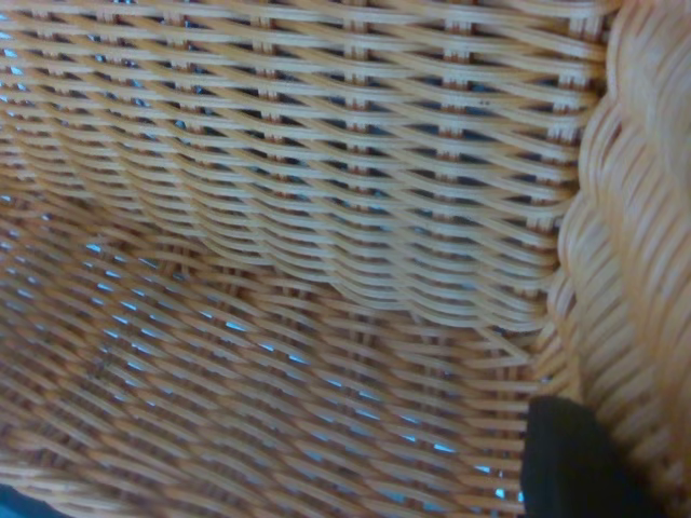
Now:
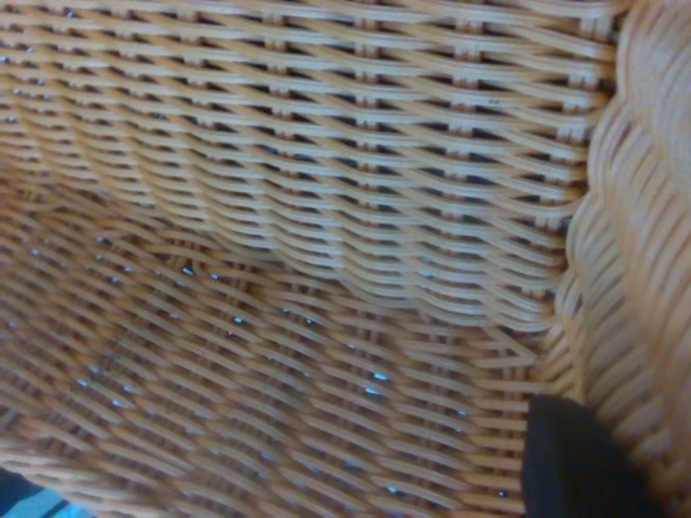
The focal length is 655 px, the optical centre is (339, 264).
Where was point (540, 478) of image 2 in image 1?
on the gripper
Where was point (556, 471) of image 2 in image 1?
on the gripper
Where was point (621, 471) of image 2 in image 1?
on the gripper
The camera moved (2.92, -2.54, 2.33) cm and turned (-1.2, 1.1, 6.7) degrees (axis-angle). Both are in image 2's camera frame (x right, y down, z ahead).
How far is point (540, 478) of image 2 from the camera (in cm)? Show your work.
Same point in image 1: it moves with the camera, so can't triangulate
Depth ≈ 11.1 cm
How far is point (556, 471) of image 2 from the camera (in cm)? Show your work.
Same point in image 1: it moves with the camera, so can't triangulate
Depth ≈ 9.8 cm
